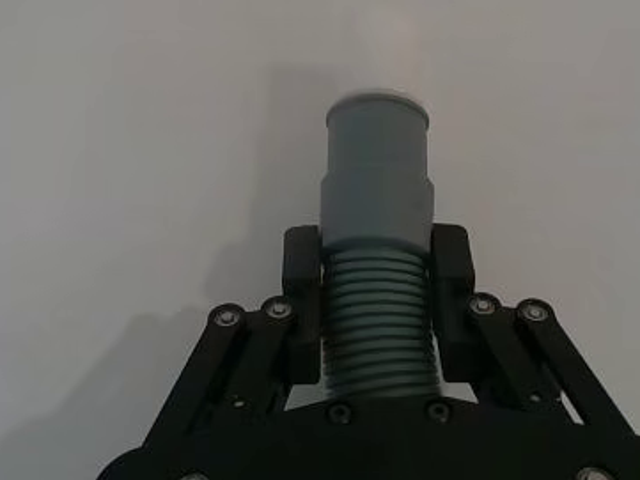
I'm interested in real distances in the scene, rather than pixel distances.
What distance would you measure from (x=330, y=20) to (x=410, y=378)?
151mm

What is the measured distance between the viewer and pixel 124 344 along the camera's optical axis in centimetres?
20.2

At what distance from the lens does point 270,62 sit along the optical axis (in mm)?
244

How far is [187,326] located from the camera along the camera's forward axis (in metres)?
0.204

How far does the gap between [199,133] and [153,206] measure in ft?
0.098

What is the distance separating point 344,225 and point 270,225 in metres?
0.062

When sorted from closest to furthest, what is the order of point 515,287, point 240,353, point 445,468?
1. point 445,468
2. point 240,353
3. point 515,287

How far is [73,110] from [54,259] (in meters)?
0.056

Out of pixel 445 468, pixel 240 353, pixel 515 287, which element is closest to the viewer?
pixel 445 468

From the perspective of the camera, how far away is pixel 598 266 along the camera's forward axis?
0.202 m

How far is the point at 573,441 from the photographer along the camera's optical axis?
0.109 metres

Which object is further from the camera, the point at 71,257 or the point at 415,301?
the point at 71,257

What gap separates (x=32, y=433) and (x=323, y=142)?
0.119m

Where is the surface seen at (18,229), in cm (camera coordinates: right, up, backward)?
(-9.3, 0.4, -22.0)

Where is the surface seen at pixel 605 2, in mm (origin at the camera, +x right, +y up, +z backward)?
(105, 87, -246)

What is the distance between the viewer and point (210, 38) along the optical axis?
0.823ft

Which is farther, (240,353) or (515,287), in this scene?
(515,287)

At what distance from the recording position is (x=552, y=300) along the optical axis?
0.198 meters

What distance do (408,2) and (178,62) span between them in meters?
0.087

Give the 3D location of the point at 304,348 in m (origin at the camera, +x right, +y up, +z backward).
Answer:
(-0.003, -0.022, -0.146)

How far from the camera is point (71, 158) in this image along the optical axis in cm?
23.1

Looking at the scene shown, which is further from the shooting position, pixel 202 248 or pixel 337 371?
pixel 202 248

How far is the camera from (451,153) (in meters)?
0.222
